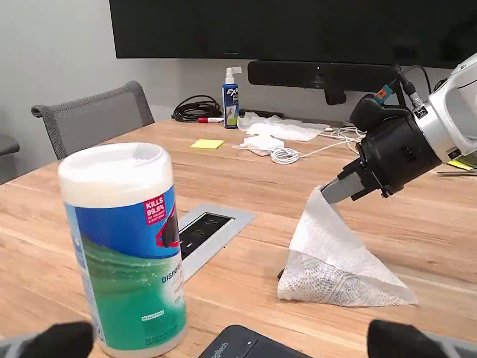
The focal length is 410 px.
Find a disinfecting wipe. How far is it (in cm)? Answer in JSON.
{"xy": [115, 185], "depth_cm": 34.6}
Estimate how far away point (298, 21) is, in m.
1.173
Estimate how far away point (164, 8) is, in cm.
135.6
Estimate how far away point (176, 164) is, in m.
1.016
